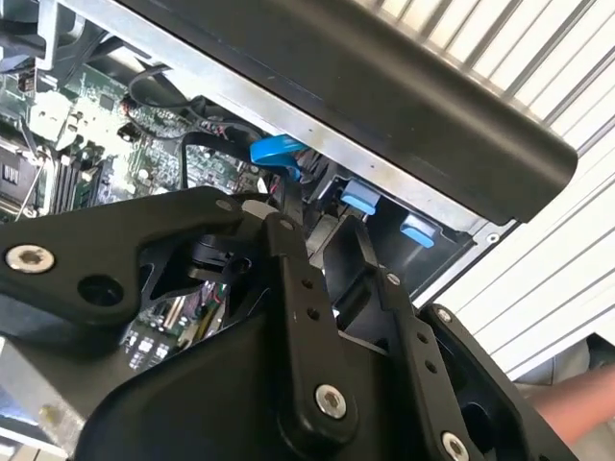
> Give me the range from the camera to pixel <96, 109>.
~31.7cm
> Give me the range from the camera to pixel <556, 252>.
~35.2cm
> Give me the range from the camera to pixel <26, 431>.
~35.2cm
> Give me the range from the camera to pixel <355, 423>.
~6.5cm
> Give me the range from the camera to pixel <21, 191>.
~37.6cm
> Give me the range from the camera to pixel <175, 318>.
~44.3cm
